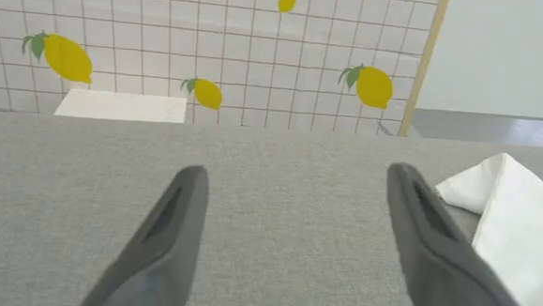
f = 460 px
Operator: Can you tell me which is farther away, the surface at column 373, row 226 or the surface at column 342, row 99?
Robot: surface at column 342, row 99
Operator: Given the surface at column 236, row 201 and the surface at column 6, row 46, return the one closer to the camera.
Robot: surface at column 236, row 201
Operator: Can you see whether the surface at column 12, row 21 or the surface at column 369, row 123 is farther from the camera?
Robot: surface at column 369, row 123
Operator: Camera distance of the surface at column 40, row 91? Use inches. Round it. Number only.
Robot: 35
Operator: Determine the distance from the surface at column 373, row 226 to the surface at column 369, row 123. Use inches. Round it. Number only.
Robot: 28
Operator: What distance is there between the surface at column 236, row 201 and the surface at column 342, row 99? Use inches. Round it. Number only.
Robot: 27
